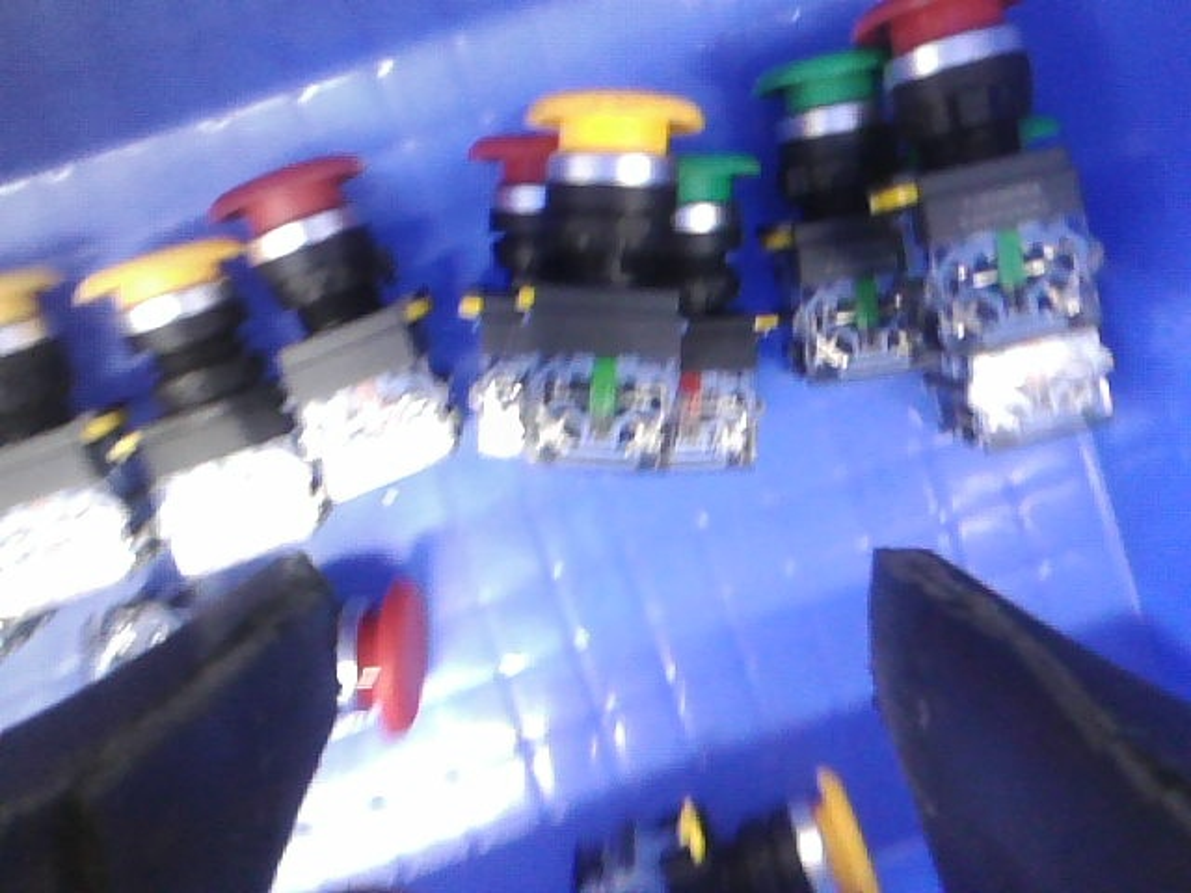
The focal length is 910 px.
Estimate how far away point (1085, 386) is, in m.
0.22
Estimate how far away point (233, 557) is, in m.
0.22
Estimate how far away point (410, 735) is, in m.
0.26
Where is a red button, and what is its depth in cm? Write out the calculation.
Pixel: (300, 190)
Opposite edges: (217, 220), (361, 170)
Size in pixels = sqrt((361 - 217)^2 + (220 - 170)^2) = 152 px
Real size: about 3.6 cm
Distance = focal length * real size / size in pixels = 910 * 3.6 / 152 = 21.6 cm
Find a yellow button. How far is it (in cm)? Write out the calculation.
Pixel: (592, 119)
Opposite edges: (527, 118), (702, 125)
Size in pixels = sqrt((702 - 527)^2 + (125 - 118)^2) = 175 px
Real size: about 3.7 cm
Distance = focal length * real size / size in pixels = 910 * 3.7 / 175 = 19.2 cm
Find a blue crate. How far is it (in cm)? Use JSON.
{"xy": [652, 637], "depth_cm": 26.4}
